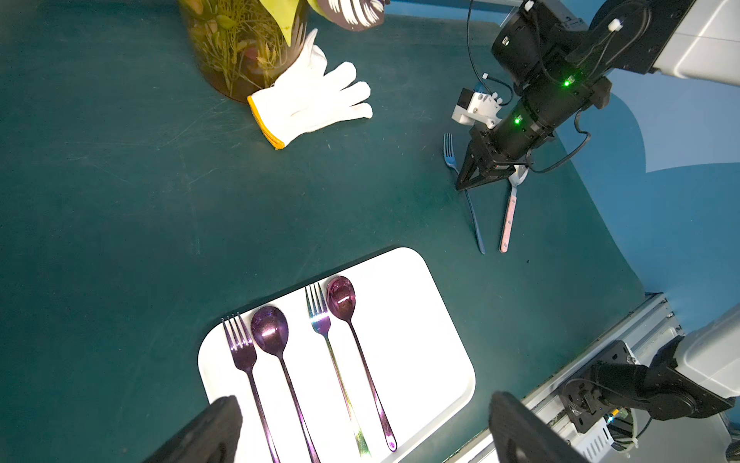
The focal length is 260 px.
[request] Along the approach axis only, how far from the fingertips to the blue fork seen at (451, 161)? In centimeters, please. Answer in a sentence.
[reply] Only counting the approach direction, the blue fork seen at (451, 161) is forward of the fingertip plane by 41.6 cm.
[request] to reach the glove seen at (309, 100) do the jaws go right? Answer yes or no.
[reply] No.
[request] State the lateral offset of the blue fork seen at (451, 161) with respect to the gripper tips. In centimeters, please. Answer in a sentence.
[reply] The lateral shift required before the jaws line up with the blue fork seen at (451, 161) is 15.4 cm right.
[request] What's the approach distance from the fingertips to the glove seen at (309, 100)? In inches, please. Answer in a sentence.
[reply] The remaining forward travel before the fingers are even with the glove seen at (309, 100) is 14.3 in.
